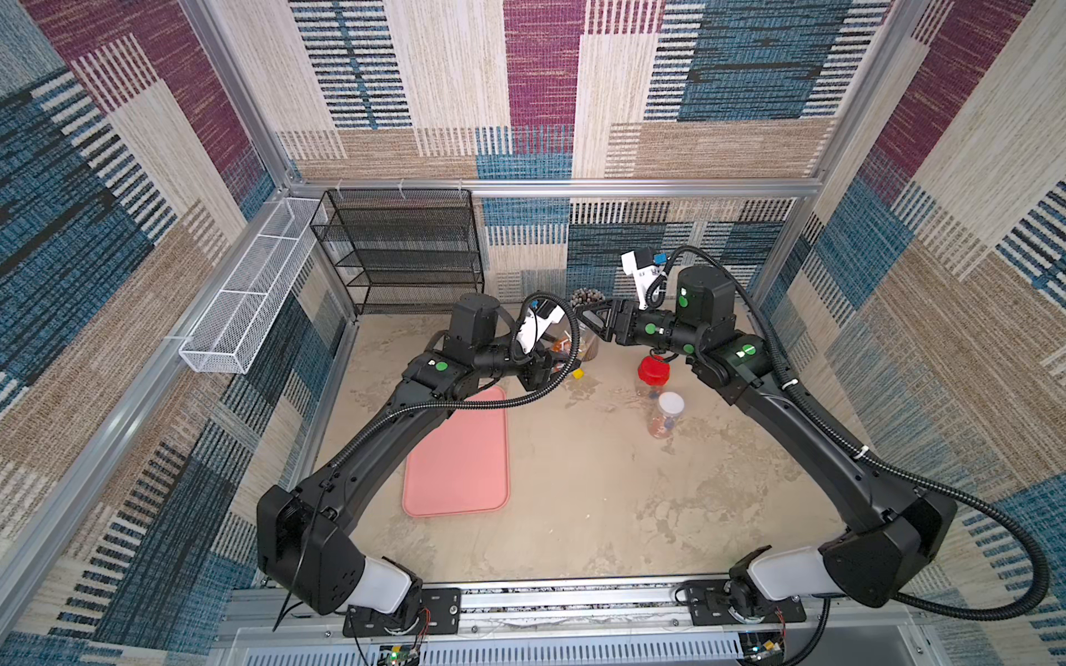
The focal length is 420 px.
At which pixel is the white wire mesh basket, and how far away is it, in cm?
(227, 340), 71.3 cm
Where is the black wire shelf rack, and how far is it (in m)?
(391, 249), 1.115 m
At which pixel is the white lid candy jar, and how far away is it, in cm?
(662, 426), 93.8 cm
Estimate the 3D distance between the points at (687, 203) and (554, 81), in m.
0.434
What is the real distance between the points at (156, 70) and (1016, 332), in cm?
130.2
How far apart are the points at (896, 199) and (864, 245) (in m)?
0.101
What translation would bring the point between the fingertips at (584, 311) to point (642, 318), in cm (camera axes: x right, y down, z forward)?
7.6, 1.6, -7.9
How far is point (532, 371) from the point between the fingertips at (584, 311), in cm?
13.7
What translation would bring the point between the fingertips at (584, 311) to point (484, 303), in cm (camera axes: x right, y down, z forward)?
-15.0, -0.3, -10.1
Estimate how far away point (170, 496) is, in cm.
65.8
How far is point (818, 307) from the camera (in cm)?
99.8
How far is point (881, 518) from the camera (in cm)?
40.8
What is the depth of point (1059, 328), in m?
0.533
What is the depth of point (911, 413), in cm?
75.3
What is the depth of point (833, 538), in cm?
51.3
